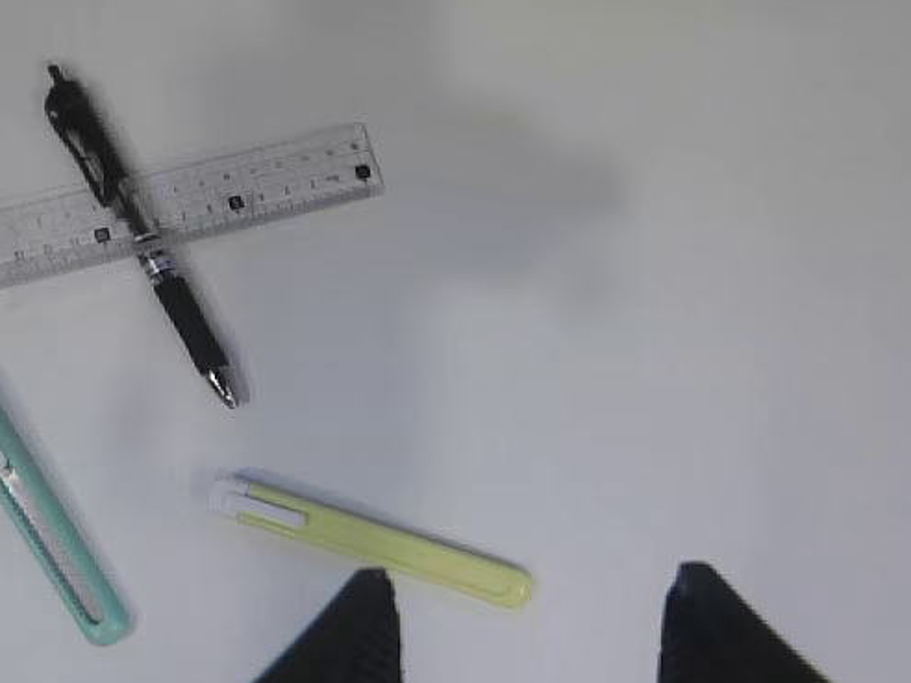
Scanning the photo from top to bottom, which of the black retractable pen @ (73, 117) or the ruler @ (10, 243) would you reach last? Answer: the ruler
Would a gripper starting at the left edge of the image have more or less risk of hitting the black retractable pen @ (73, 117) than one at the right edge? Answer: more
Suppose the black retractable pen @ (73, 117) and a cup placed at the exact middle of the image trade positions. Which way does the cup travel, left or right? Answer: left
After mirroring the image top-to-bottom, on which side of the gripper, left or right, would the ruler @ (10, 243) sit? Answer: left
